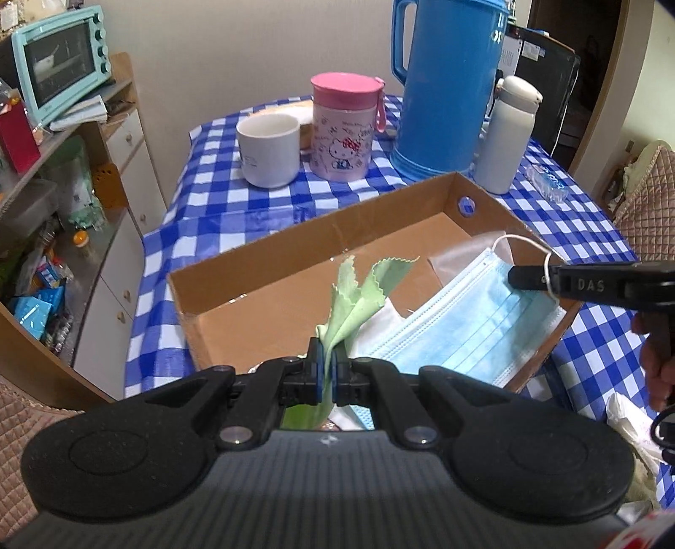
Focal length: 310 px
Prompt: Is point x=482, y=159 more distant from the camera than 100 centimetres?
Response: No

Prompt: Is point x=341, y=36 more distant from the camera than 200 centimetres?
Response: No

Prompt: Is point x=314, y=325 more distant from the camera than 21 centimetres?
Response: Yes

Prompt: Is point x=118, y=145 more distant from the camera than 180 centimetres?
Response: No

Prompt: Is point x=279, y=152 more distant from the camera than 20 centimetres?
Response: Yes

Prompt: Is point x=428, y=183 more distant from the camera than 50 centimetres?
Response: No

